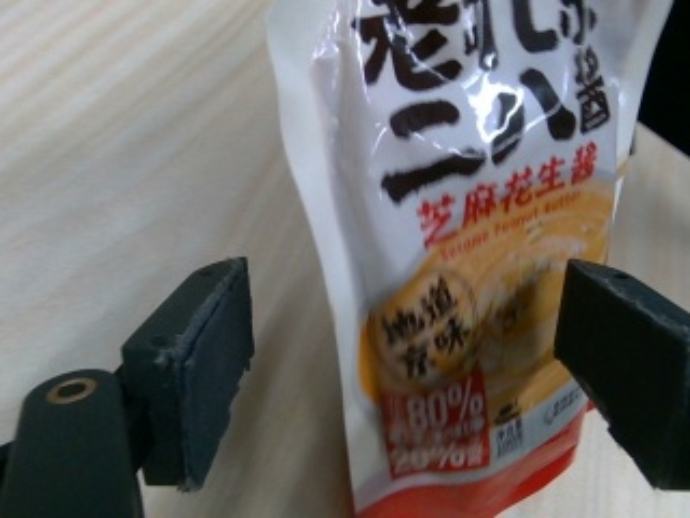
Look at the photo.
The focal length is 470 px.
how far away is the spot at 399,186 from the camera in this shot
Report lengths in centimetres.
The camera is 8 cm from the spot at 399,186.
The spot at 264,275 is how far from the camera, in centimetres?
That's 14 cm.
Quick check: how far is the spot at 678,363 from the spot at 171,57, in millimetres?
I'd say 174 mm.
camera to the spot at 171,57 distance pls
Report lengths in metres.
0.17 m.
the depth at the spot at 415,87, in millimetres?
82 mm.
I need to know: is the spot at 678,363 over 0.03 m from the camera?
yes
